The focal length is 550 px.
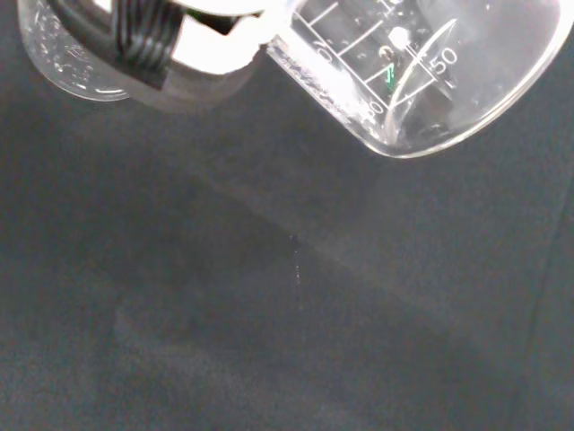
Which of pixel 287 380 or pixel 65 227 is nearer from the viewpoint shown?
pixel 65 227

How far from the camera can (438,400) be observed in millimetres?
303

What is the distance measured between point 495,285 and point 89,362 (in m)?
0.23

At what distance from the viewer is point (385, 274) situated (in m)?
0.30

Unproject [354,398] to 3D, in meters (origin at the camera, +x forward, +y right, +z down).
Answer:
(0.281, 0.033, 0.093)

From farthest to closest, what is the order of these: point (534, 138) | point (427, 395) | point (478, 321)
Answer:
point (534, 138) → point (478, 321) → point (427, 395)

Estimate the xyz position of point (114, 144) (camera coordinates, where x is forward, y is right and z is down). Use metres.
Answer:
(0.249, -0.079, -0.033)

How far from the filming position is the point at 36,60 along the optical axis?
0.767ft

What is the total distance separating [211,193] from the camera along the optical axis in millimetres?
265

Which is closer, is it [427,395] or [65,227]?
[65,227]

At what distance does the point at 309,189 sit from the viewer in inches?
11.38

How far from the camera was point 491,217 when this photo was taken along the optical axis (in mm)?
342

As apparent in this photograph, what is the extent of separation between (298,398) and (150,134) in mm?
145

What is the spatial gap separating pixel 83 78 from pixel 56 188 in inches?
1.92

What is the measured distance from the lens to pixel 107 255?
0.24 m

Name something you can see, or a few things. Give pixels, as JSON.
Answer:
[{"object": "graduated beaker", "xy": [421, 73]}]

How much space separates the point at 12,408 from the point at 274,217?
0.458ft

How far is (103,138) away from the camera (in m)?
0.25
